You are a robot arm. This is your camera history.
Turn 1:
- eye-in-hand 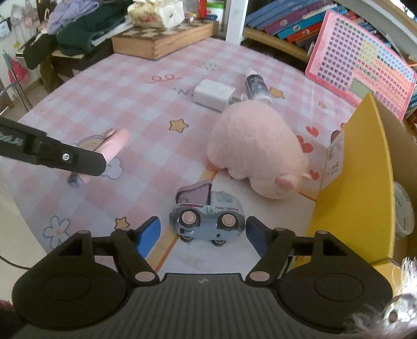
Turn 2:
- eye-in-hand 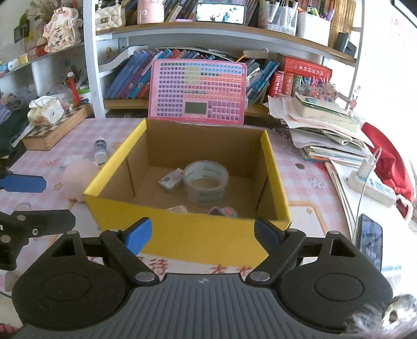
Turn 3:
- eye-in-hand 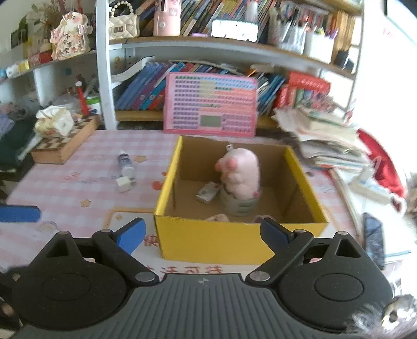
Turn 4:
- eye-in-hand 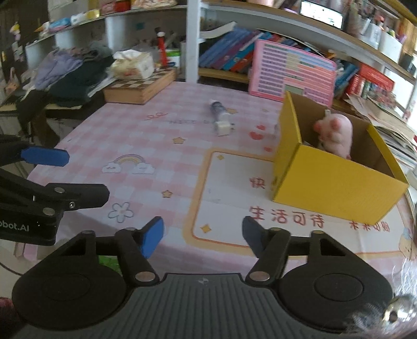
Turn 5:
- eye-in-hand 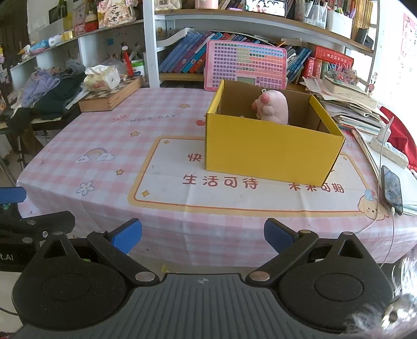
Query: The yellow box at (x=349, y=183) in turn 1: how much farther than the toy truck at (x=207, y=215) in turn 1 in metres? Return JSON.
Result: {"result_m": 0.024}
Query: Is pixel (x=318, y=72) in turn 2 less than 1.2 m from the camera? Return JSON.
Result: {"result": true}
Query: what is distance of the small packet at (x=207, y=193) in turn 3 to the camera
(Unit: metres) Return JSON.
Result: {"result_m": 0.421}
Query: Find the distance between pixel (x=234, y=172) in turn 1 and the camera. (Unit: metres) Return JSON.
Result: {"result_m": 0.199}
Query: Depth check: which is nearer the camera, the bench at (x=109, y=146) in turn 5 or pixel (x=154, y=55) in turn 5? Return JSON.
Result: {"result": "bench at (x=109, y=146) in turn 5"}
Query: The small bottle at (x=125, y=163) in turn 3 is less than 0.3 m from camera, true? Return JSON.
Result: {"result": false}
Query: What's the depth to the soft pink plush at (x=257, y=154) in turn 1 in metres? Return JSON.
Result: {"result_m": 0.167}
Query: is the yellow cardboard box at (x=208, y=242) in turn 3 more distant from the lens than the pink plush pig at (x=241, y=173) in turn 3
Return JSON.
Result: {"result": false}
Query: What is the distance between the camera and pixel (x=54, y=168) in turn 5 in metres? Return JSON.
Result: {"result_m": 0.382}
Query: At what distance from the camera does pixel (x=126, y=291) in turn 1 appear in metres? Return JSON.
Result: {"result_m": 0.048}
